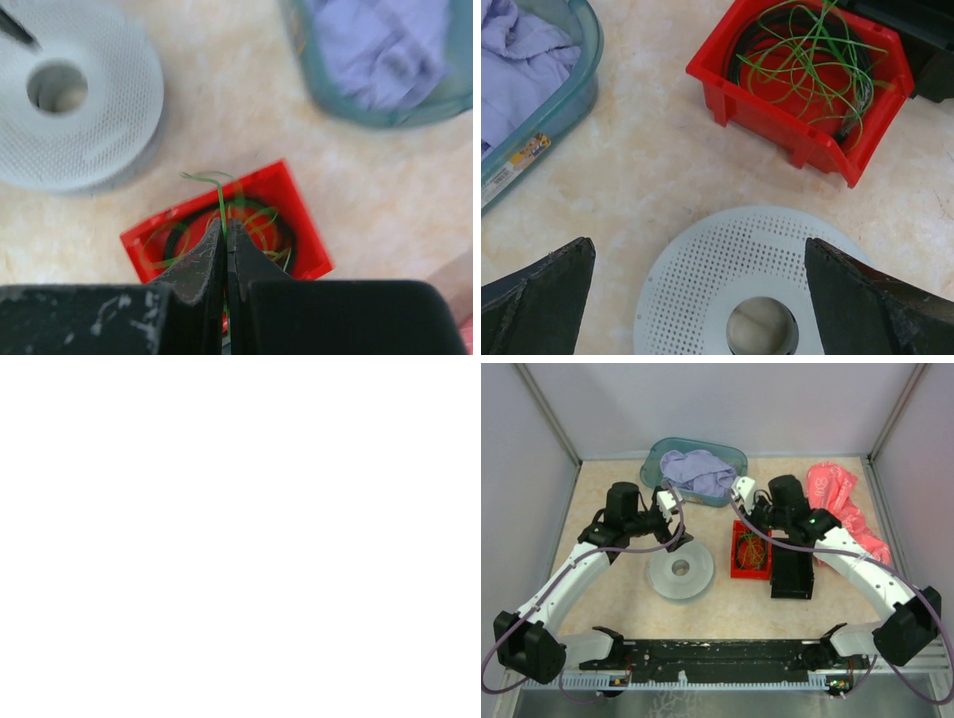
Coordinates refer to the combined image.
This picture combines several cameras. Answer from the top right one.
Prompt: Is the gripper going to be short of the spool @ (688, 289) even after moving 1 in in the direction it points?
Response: Yes

